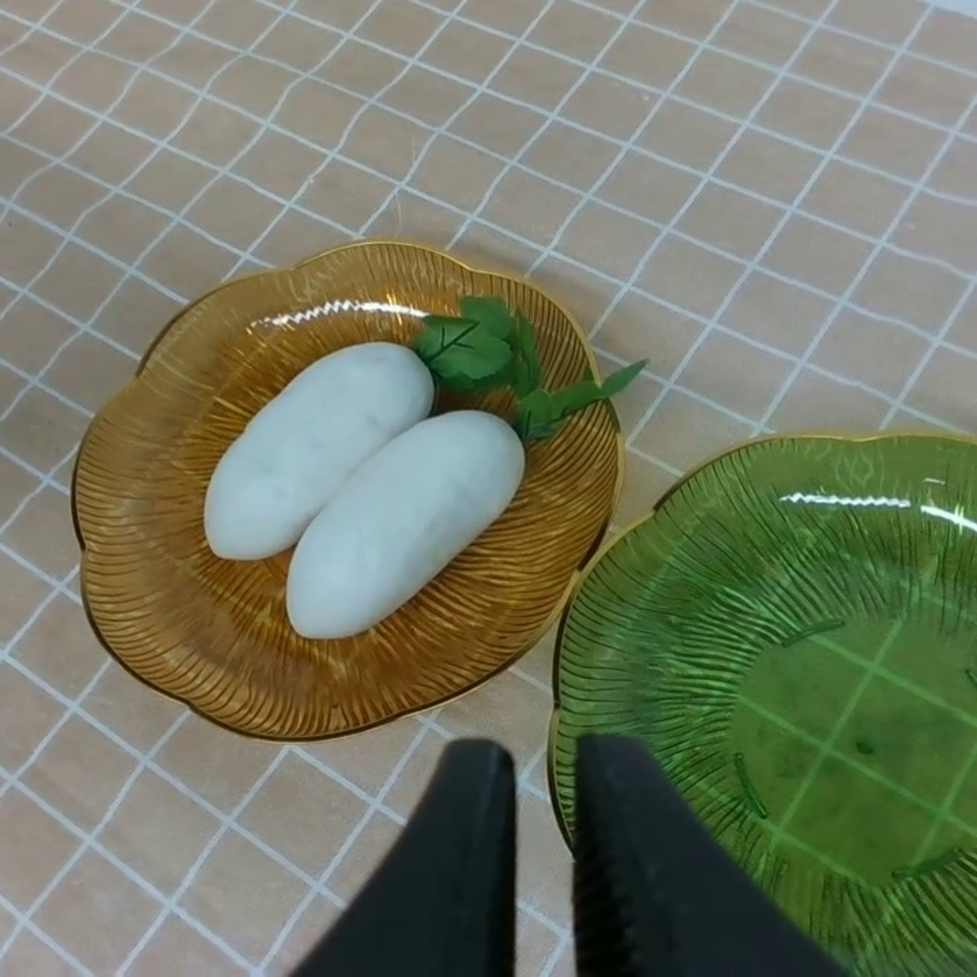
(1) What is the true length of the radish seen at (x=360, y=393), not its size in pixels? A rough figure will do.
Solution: 12 cm.
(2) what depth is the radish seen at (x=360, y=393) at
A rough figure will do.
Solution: Roughly 52 cm from the viewpoint.
